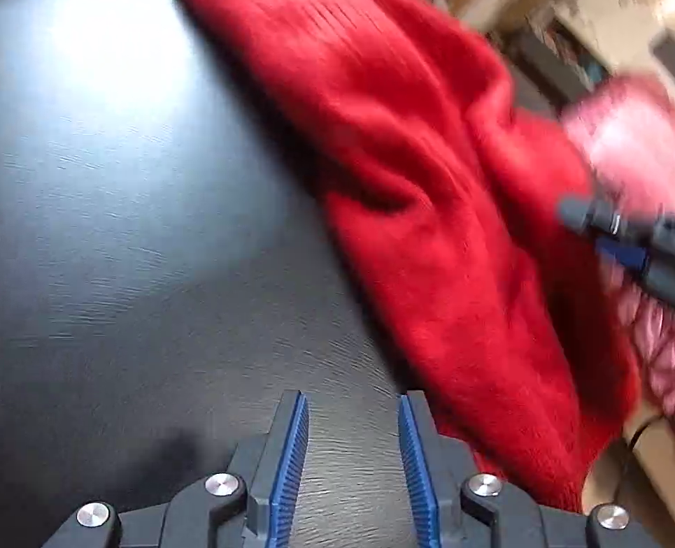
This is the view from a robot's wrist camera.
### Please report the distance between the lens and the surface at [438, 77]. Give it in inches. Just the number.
14

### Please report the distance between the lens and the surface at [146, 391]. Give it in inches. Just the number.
7

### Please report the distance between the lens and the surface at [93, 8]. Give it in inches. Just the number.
11

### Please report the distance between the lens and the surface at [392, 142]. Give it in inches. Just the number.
10

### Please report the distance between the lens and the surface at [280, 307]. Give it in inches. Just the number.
9

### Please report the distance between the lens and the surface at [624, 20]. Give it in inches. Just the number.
69

